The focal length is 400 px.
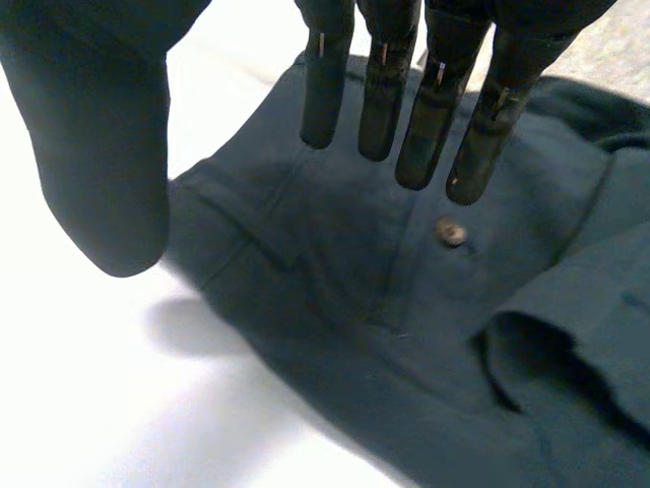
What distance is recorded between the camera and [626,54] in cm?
62.6

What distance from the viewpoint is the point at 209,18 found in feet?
1.344

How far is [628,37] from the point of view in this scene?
2.047ft
